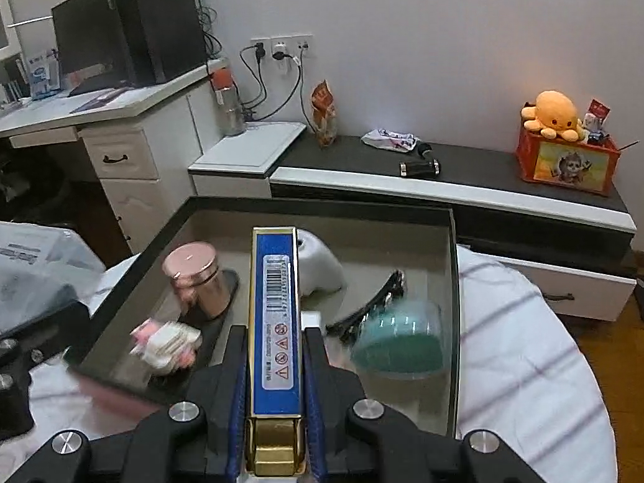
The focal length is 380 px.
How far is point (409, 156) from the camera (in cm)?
118.0
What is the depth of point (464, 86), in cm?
110.1
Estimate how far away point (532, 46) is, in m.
0.90
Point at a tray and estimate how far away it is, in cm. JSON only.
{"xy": [373, 239], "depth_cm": 37.3}
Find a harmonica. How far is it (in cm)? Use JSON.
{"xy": [273, 444], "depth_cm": 8.7}
